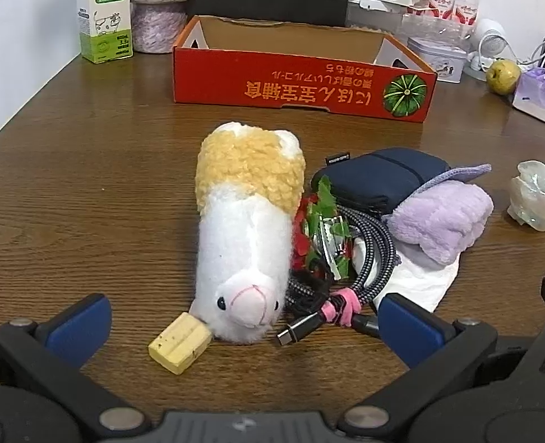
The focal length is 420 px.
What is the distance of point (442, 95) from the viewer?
63.7cm

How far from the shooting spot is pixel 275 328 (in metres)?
0.241

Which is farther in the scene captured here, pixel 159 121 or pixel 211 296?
pixel 159 121

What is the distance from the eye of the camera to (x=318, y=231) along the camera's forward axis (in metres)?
0.261

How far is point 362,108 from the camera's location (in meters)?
0.500

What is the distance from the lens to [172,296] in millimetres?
250

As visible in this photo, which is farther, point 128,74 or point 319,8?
point 319,8

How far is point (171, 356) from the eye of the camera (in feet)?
0.667

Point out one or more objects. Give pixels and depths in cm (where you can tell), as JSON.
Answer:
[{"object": "counter", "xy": [67, 179], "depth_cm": 33.9}, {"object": "cable", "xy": [354, 263]}]

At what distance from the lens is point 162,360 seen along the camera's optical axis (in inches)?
8.08

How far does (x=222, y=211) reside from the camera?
208 mm

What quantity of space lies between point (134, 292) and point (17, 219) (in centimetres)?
13.0

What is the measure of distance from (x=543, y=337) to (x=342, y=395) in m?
0.145

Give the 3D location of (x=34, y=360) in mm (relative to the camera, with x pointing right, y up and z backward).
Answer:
(-48, -30, -73)

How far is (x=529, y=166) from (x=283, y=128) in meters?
0.267

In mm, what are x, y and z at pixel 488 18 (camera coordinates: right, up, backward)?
(488, 437, -759)

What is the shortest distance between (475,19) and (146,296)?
0.822m

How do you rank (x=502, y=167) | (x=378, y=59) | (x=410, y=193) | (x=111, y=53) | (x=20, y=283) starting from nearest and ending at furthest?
(x=20, y=283)
(x=410, y=193)
(x=502, y=167)
(x=111, y=53)
(x=378, y=59)
